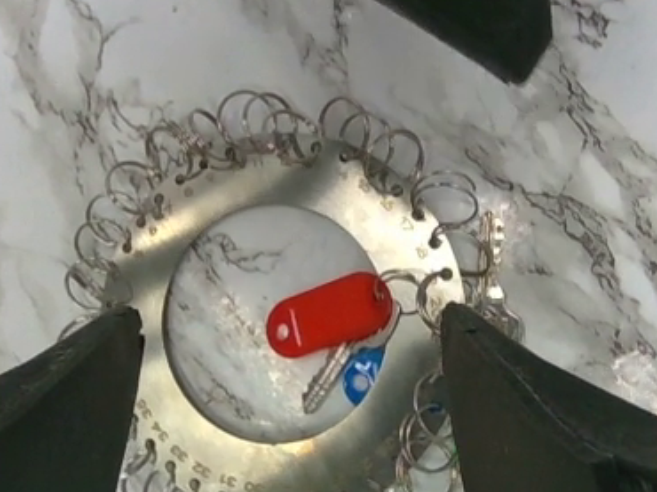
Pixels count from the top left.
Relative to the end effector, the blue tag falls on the right.
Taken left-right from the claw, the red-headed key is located 0.016 m to the right.
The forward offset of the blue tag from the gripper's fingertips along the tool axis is 0.041 m.
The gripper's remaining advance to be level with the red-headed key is 0.056 m.
